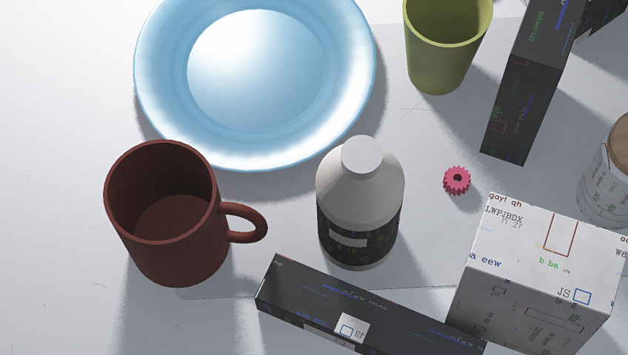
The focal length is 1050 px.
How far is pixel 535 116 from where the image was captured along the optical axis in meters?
0.83

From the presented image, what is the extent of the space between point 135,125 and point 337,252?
22.9 cm

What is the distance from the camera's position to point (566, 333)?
77.1cm

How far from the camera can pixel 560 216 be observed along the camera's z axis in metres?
0.73

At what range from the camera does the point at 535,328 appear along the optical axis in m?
0.79

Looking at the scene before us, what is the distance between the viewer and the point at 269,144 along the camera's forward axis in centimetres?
92.4

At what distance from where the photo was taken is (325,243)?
863 millimetres

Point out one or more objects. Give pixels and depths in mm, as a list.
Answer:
- box [531, 77]: 782 mm
- plate [255, 77]: 957 mm

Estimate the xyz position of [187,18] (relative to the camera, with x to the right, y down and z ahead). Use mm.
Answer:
(-117, -147, 974)

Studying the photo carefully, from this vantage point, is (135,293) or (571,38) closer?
(571,38)

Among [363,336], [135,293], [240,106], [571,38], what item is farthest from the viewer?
[240,106]

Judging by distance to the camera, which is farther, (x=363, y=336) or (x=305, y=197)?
(x=305, y=197)

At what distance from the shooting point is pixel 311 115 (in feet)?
3.08

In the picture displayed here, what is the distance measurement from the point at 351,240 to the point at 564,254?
0.563ft

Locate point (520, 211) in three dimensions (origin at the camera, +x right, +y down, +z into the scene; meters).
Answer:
(0.144, 0.024, 0.734)

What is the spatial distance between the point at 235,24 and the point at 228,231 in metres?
0.22

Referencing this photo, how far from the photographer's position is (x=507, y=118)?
853 millimetres

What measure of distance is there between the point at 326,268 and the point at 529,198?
0.19 meters
